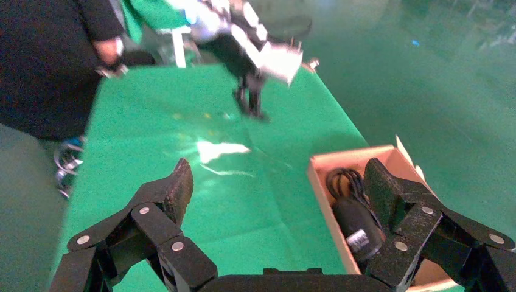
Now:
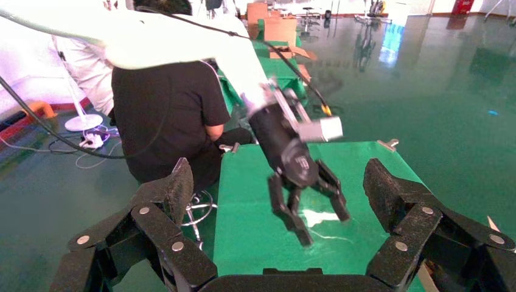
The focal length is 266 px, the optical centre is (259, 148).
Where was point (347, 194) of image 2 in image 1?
[254, 122]
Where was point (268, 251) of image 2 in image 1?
hidden
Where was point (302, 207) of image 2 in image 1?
[194, 139]
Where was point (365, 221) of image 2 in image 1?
[270, 151]
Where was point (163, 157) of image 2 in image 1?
[23, 87]
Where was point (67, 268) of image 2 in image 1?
on the gripper
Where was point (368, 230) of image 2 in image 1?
[272, 161]
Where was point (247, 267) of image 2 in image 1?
hidden
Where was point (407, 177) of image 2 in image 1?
[322, 101]
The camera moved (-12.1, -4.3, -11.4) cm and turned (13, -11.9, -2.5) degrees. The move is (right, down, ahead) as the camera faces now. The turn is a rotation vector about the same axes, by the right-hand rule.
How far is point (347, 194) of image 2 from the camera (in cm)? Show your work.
Same point in image 1: (254, 122)
Lens distortion: small
With the camera's turn undone = (254, 122) rotated by (-13, 11.9, 2.5) degrees = (310, 184)
Shift in x = 310 - 347 = -37 px
Pixels from centre = 310 - 259 = 51 px
Depth = (focal length * move right - pixels from centre * move ahead) / shift = (266 * (-12.1) - 51 * (-11.4)) / (-37) = (-3218.6 - (-581.4)) / (-37) = -2637.2 / (-37) = 71.3 cm
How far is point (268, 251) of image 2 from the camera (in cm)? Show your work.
Same point in image 1: hidden, so can't triangulate
Depth by eye ≈ 56.6 cm
